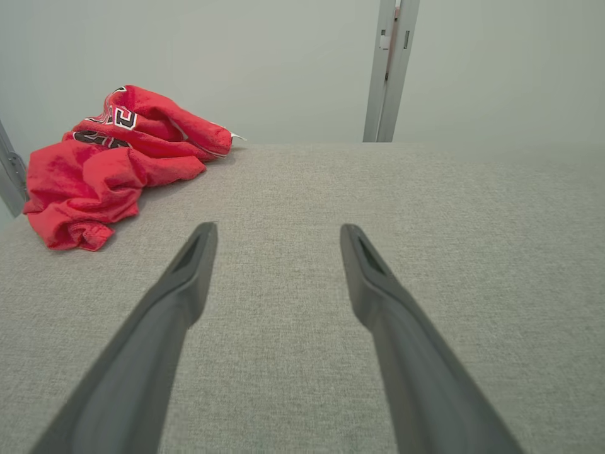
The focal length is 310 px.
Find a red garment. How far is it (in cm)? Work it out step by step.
Pixel: (138, 147)
Endpoints: (31, 225), (186, 111)
Span in pixels = sqrt((186 - 31)^2 + (225 - 111)^2) = 192 px
Actual span ≈ 20.3 cm
Depth = focal length * actual span / span in pixels = 310 * 20.3 / 192 = 32.8 cm
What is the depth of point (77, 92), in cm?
75.9
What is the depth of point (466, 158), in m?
0.40
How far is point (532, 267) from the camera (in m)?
0.23
